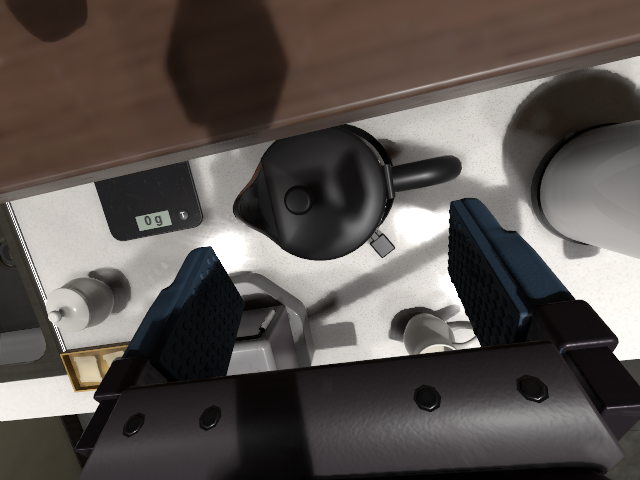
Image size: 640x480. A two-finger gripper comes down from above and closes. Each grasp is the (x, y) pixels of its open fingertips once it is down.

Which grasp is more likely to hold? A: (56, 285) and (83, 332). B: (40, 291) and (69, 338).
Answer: A

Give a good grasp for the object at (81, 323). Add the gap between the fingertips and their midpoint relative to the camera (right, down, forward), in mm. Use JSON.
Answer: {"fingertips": [[57, 284], [86, 332]], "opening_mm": 90, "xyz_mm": [-408, 113, 503]}

